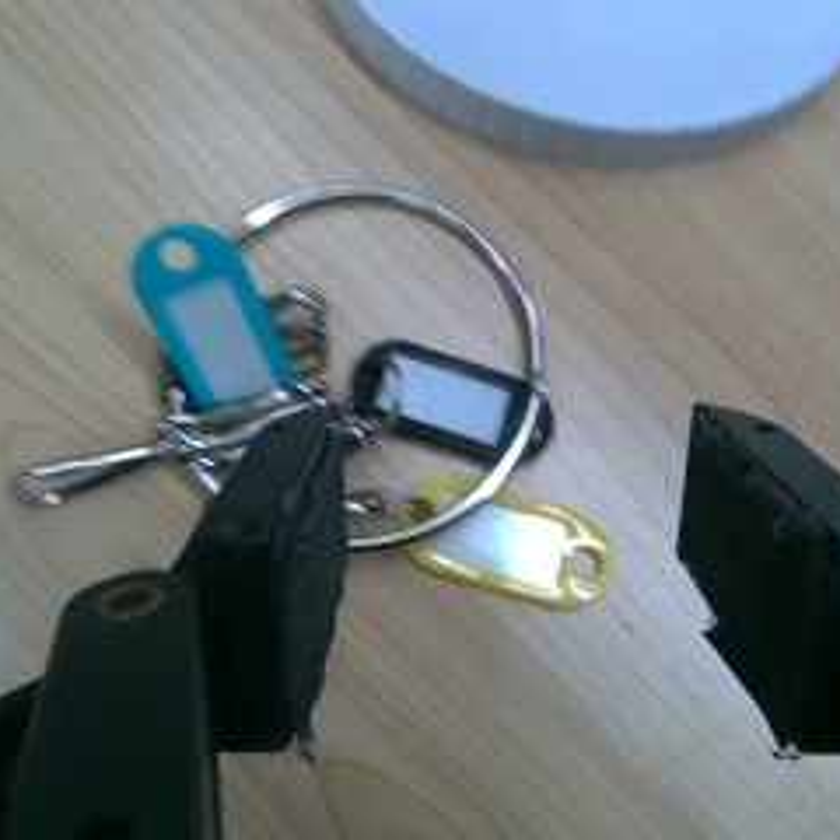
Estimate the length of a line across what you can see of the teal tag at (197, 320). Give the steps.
True span ≈ 2.2 cm
Opposite edges: (160, 338), (258, 291)
Apparent span = √((258 - 160)² + (338 - 291)²) = 109 px
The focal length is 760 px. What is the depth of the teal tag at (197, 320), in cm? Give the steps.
Distance = focal length × true span / apparent span = 760 × 2.2 / 109 = 15.3 cm
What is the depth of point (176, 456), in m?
0.162
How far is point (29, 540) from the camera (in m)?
0.161
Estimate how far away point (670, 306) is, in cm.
19.0
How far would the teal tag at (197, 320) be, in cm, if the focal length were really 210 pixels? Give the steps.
Distance = focal length × true span / apparent span = 210 × 2.2 / 109 = 4.2 cm
